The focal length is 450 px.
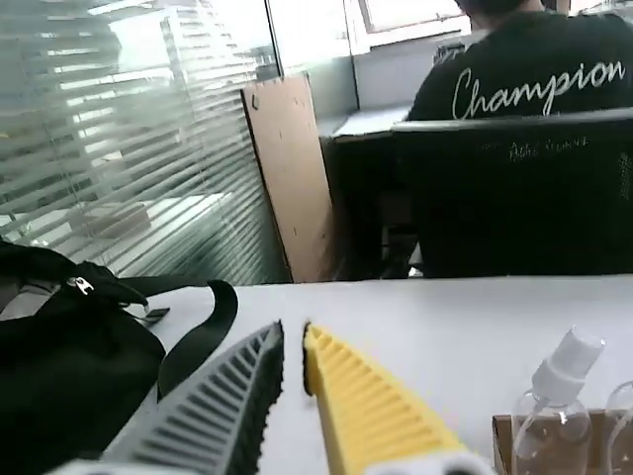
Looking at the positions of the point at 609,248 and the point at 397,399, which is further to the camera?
the point at 609,248

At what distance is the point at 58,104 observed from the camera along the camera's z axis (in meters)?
0.660

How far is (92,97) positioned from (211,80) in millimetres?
337

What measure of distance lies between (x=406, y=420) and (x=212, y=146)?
0.980 meters

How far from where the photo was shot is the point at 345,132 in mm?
1650

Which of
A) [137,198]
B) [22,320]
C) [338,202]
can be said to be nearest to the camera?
[22,320]

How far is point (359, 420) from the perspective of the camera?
3.48 inches

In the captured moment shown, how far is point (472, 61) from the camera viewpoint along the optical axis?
0.878 m

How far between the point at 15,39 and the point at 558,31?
877 millimetres

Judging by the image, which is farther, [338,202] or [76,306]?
[338,202]

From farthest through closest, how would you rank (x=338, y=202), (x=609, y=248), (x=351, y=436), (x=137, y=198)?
1. (x=338, y=202)
2. (x=137, y=198)
3. (x=609, y=248)
4. (x=351, y=436)

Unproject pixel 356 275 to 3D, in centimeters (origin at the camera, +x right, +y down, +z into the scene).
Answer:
(15.2, 14.6, 172.5)

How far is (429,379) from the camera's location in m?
0.432

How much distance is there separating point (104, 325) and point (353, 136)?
126.7 cm

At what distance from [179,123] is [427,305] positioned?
0.635 meters

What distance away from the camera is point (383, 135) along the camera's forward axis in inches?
62.34

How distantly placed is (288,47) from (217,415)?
1.400 metres

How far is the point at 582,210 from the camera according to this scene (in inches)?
23.82

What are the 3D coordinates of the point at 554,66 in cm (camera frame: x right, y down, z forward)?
(42.8, -30.8, 80.8)

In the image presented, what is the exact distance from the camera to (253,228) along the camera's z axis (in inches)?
45.52

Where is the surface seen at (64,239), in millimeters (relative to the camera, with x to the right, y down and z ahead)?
(-375, 3, 665)

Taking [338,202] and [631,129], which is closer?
[631,129]

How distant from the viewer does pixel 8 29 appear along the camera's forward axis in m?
0.588
